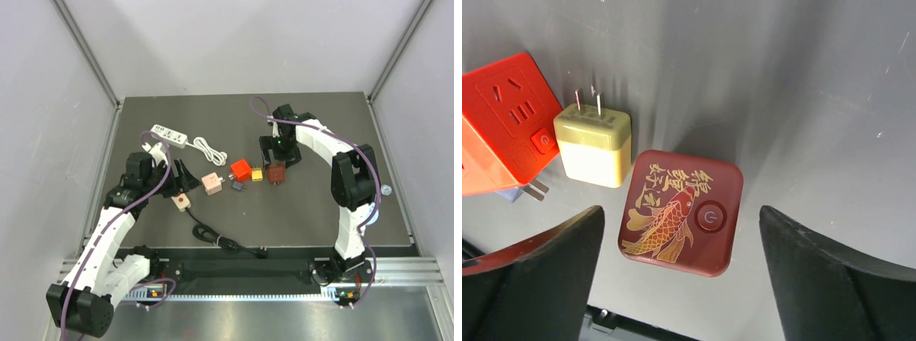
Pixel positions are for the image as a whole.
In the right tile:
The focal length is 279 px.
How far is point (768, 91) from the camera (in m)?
0.15
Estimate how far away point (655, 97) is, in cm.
16.7
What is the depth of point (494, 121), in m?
0.14
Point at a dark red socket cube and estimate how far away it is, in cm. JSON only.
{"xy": [682, 211], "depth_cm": 13.7}
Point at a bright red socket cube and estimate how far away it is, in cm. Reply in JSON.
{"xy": [505, 121], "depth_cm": 14.4}
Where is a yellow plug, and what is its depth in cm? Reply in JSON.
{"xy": [595, 144], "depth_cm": 16.4}
